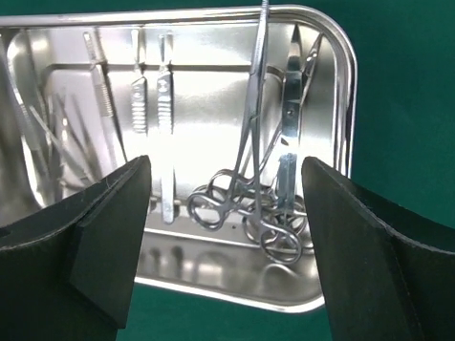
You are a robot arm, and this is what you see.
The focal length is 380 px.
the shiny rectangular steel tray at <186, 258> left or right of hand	left
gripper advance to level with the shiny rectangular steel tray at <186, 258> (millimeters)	11
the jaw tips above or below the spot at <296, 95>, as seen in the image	below
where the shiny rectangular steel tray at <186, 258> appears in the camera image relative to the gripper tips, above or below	below
